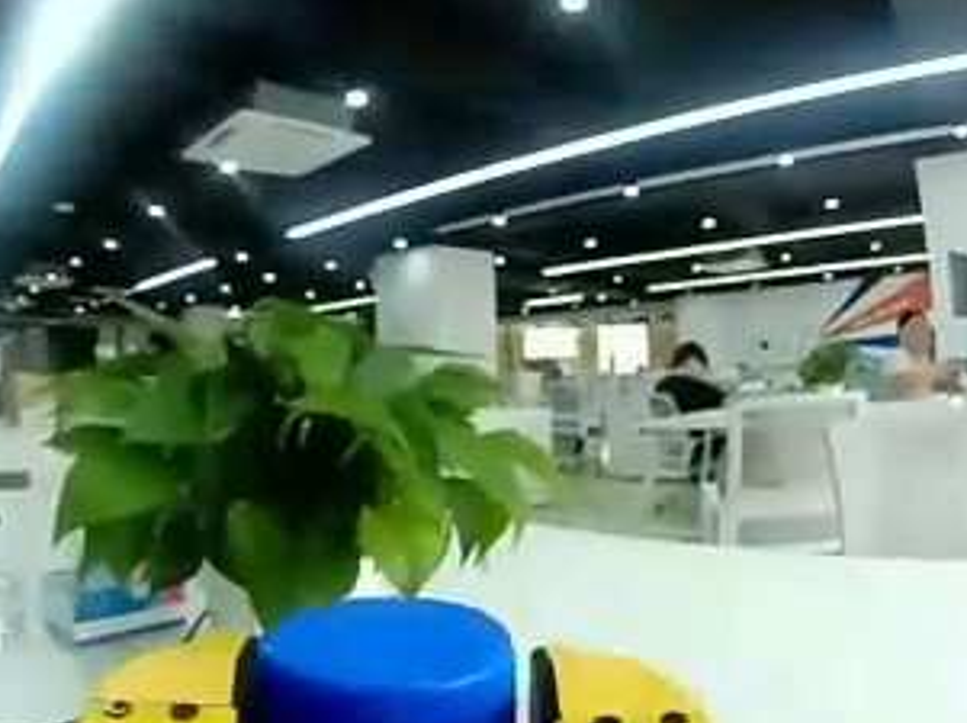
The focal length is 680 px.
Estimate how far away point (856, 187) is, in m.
4.473
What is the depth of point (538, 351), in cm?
519.6
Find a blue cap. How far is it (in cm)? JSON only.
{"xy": [387, 692], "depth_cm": 8.0}
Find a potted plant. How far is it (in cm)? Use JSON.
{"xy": [287, 451], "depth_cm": 40.1}
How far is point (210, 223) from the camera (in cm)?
535.3
